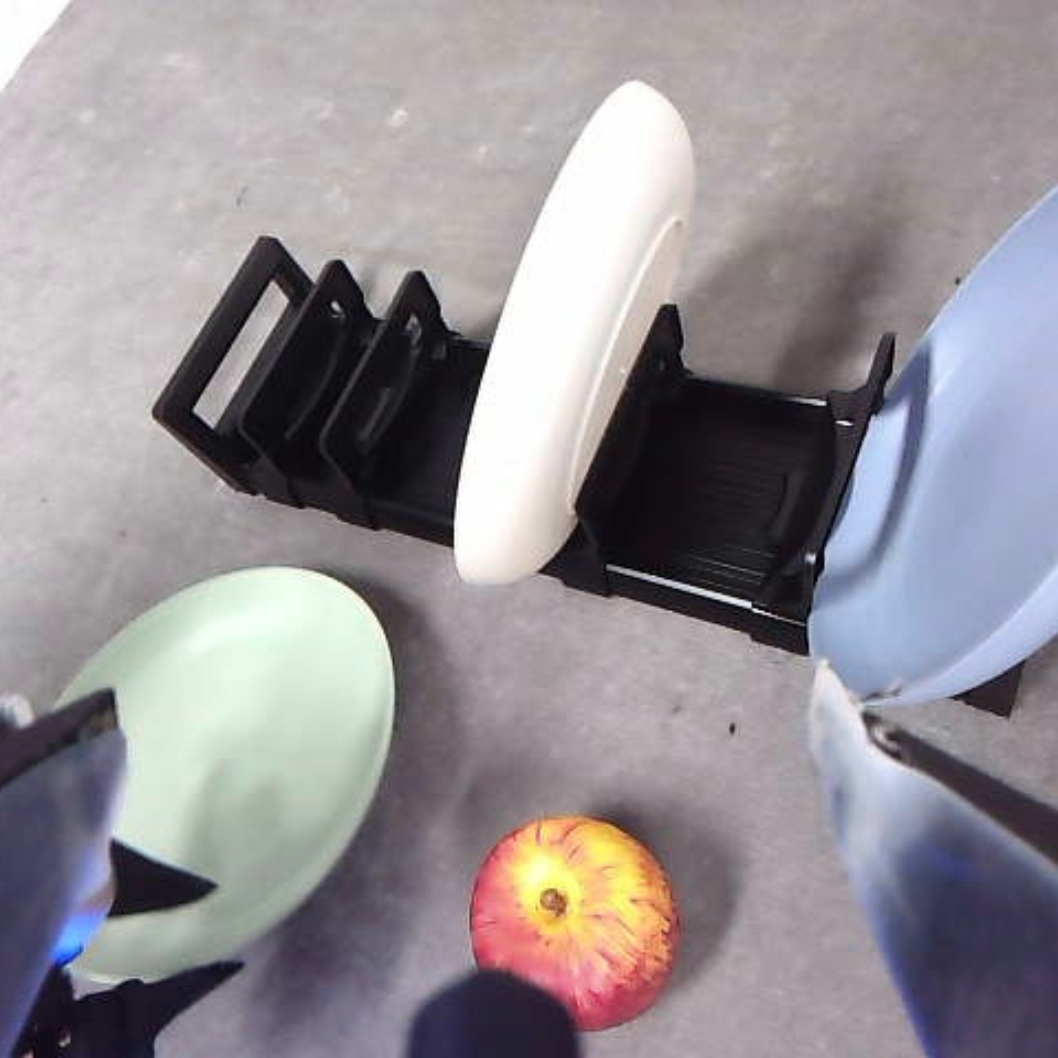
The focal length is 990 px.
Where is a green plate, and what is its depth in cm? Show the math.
Location: (252, 682)
Edges: (220, 578), (241, 945)
Apparent size = √((241 - 220)² + (945 - 578)²) = 368 px
Physical size ≈ 17.8 cm
Distance from the camera = focal length × physical size / apparent size = 990 × 17.8 / 368 = 47.9 cm
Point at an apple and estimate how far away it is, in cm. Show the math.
Location: (576, 913)
Edges: (487, 858), (670, 972)
Apparent size = √((670 - 487)² + (972 - 858)²) = 216 px
Physical size ≈ 7.3 cm
Distance from the camera = focal length × physical size / apparent size = 990 × 7.3 / 216 = 33.5 cm
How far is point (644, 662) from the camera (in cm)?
43.7
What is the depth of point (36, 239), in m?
0.752
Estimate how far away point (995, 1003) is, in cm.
9.5
